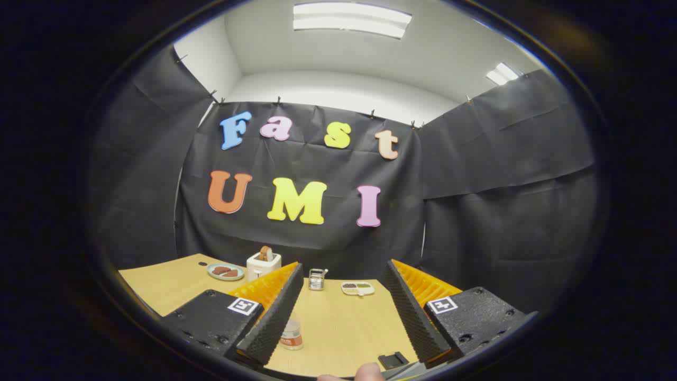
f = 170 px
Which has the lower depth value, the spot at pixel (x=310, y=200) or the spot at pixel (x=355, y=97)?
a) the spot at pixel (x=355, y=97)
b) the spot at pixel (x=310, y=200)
b) the spot at pixel (x=310, y=200)
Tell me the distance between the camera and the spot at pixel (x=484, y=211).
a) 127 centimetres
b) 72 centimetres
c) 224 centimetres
b) 72 centimetres
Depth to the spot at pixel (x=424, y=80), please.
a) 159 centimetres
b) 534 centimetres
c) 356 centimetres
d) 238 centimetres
a) 159 centimetres
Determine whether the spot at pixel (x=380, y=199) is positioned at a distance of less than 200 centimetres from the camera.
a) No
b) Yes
b) Yes
